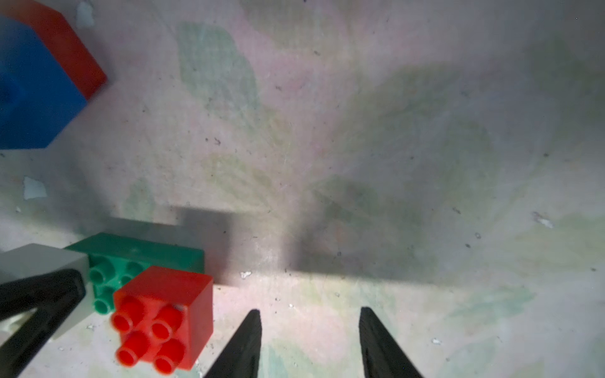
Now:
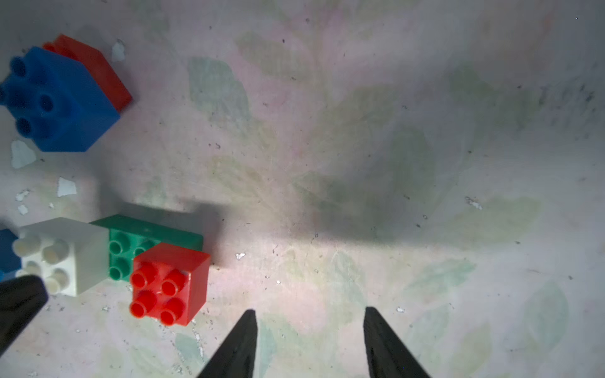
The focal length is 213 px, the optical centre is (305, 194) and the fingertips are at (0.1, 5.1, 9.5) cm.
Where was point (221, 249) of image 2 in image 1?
[223, 265]
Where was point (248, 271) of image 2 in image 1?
[255, 291]
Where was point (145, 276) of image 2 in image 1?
[129, 317]
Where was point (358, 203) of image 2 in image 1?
[394, 216]
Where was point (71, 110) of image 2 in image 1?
[10, 94]
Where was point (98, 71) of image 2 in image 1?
[57, 41]
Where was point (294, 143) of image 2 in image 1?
[315, 139]
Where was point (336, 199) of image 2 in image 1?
[366, 211]
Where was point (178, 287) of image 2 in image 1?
[173, 328]
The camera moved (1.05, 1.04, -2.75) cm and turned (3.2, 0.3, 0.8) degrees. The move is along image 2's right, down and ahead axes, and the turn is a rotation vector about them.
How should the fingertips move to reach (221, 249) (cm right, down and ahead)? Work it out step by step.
Match in image 1: (223, 265)
Lens distortion: small
With the camera's turn undone = (223, 265) rotated by (-3.2, -0.3, -0.8) degrees = (221, 280)
Disparity in y = 280 - 249 = 31 px
Pixels from centre = 280 - 194 = 86 px
Depth = (focal length * move down - pixels from centre * move ahead) / disparity = (213 * 1.04 - 86 * (-2.75)) / 31 = (221.52 - (-236.5)) / 31 = 458.02 / 31 = 14.8 cm
Right of the camera: about -5.8 cm
Down from the camera: about 3.5 cm
Offset = (right, down, depth) - fingertips = (-5.8, 3.5, 14.8) - (0.1, 5.1, 9.5) = (-5.9, -1.6, 5.3) cm
Between the fingers? no
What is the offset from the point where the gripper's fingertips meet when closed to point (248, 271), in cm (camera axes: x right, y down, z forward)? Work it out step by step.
Match in image 1: (255, 291)
Lens distortion: small
With the camera's turn undone = (255, 291) rotated by (-3.2, -0.3, -0.8) degrees = (254, 307)
Disparity in y = 307 - 271 = 36 px
Pixels from centre = 307 - 194 = 113 px
Depth = (focal length * move down - pixels from centre * move ahead) / disparity = (213 * 1.04 - 113 * (-2.75)) / 36 = (221.52 - (-310.75)) / 36 = 532.27 / 36 = 14.8 cm
Right of the camera: about -3.9 cm
Down from the camera: about 5.0 cm
Offset = (right, down, depth) - fingertips = (-3.9, 5.0, 14.8) - (0.1, 5.1, 9.5) = (-4.0, -0.1, 5.3) cm
Between the fingers? no
